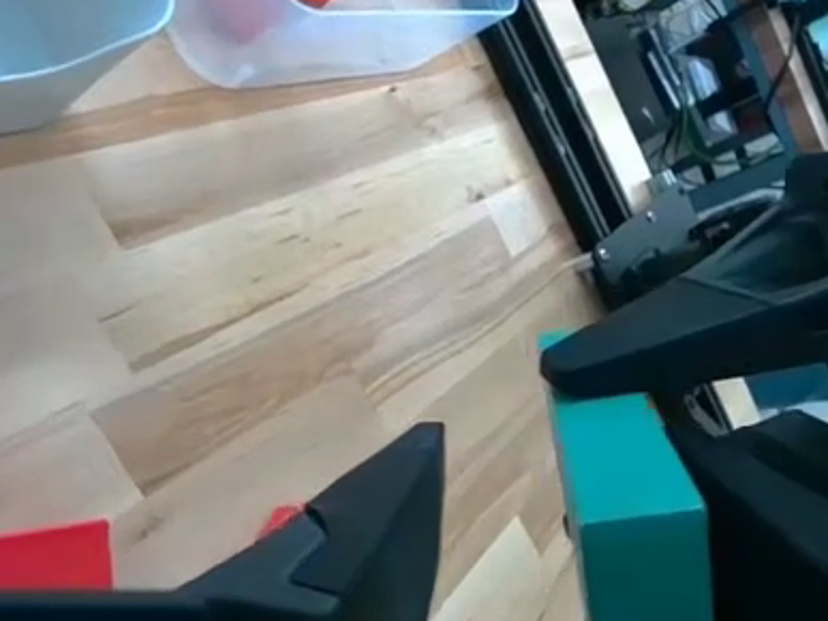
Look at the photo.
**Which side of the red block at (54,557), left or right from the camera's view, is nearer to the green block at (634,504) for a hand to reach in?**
Right

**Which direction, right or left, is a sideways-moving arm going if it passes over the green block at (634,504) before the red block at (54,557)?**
Left

